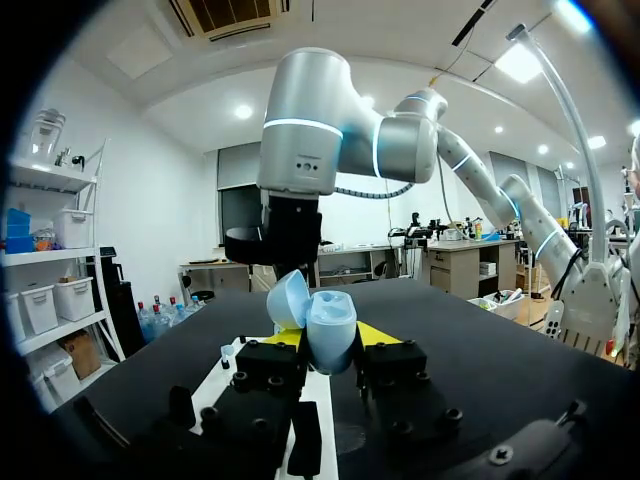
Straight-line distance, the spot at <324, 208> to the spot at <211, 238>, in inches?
~70.2 inches.
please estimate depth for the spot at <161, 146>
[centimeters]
~174.6 centimeters.
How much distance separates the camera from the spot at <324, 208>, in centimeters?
~288.9 centimeters.
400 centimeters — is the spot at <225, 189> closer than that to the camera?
Yes.
